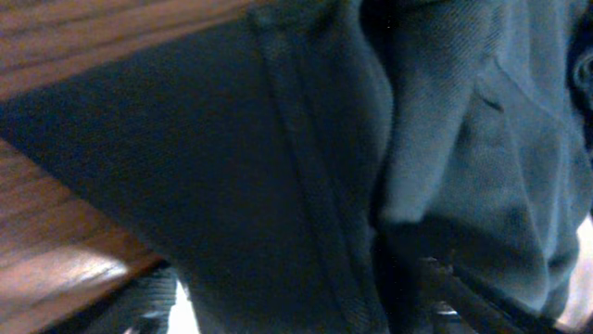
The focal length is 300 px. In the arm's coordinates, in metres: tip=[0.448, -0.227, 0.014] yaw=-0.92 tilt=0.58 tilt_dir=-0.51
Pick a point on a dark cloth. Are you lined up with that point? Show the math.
Dark cloth: at (321, 125)
Where the gripper would land: (296, 273)
Gap right in the picture ≈ 0.012 m
Gap up in the picture ≈ 0.045 m
Picture right, in the arm's axes = (cos(yaw), sin(yaw)) = (cos(-0.92), sin(-0.92)) = (0.606, -0.796)
Picture up, in the arm's axes = (-sin(yaw), cos(yaw)) = (0.796, 0.606)
Move = gap right × picture right + gap up × picture up = 0.012 × (0.606, -0.796) + 0.045 × (0.796, 0.606) = (0.043, 0.018) m
New position = tip + move = (0.448, -0.227) + (0.043, 0.018) = (0.491, -0.209) m
Length of the move = √(0.043² + 0.018²) = 0.047 m
Lined up (within 0.02 m)? 0.047 ≥ 0.02, so no
